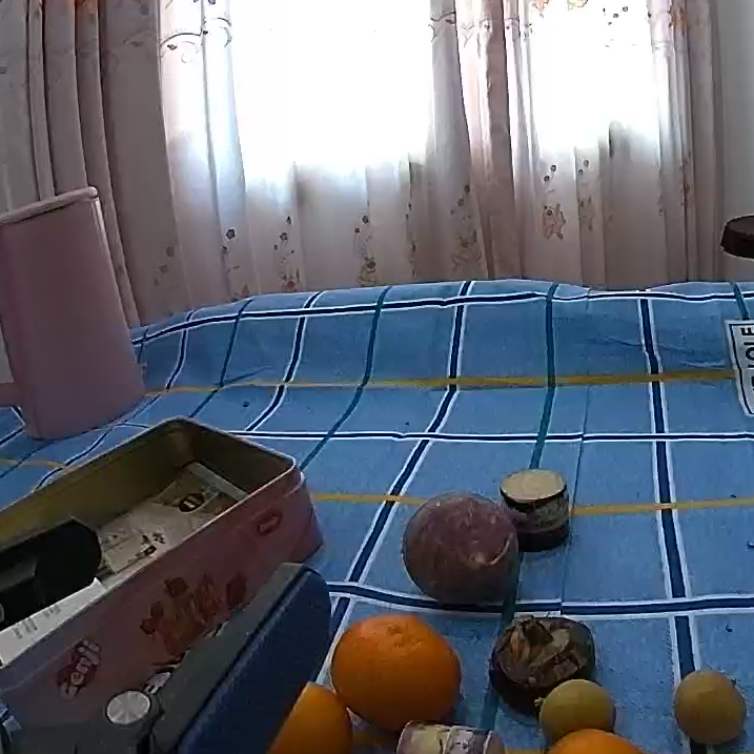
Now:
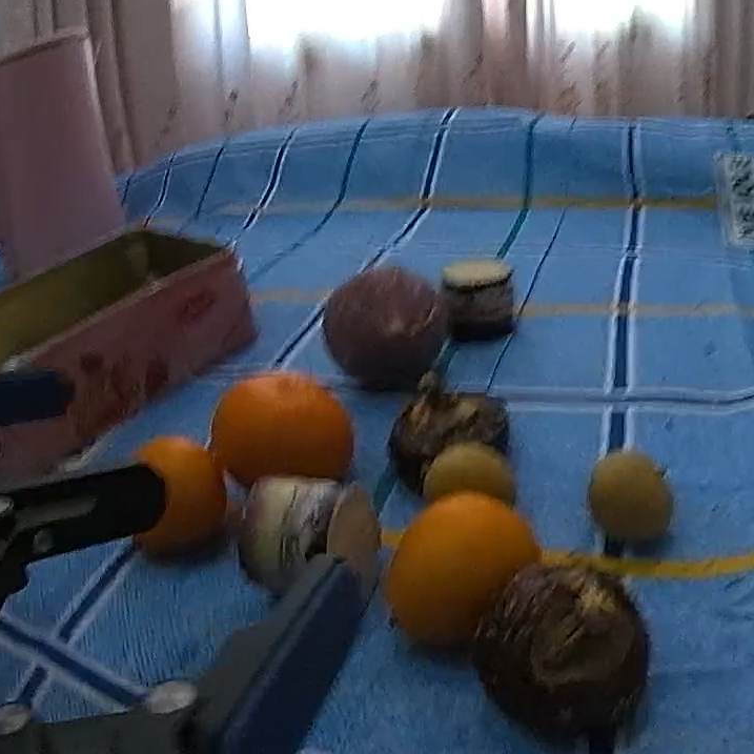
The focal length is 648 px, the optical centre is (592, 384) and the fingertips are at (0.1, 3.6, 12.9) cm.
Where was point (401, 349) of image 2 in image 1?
[484, 578]
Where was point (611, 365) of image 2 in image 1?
[667, 571]
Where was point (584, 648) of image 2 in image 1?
out of view
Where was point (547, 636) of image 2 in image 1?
out of view
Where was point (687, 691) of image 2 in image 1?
out of view
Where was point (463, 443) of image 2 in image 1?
[567, 676]
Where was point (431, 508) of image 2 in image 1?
[559, 745]
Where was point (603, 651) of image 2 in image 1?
out of view
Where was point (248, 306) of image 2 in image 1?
[313, 516]
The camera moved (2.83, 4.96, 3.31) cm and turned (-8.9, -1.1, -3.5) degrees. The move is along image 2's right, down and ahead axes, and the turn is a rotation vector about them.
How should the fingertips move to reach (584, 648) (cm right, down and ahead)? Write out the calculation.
In image 1: out of view, so can't triangulate
Depth by eye ≈ 12.3 cm
Right of the camera ≈ -0.2 cm
Down from the camera ≈ 5.3 cm
Offset = (right, down, depth) - fingertips = (-0.2, 5.3, 12.3) - (0.1, 3.6, 12.9) = (-0.3, 1.7, -0.6) cm
Between the fingers? maybe
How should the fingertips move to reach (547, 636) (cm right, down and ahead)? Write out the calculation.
In image 1: out of view, so can't triangulate
Depth by eye ≈ 12.4 cm
Right of the camera ≈ -0.9 cm
Down from the camera ≈ 5.1 cm
Offset = (right, down, depth) - fingertips = (-0.9, 5.1, 12.4) - (0.1, 3.6, 12.9) = (-1.0, 1.5, -0.5) cm
Between the fingers? maybe
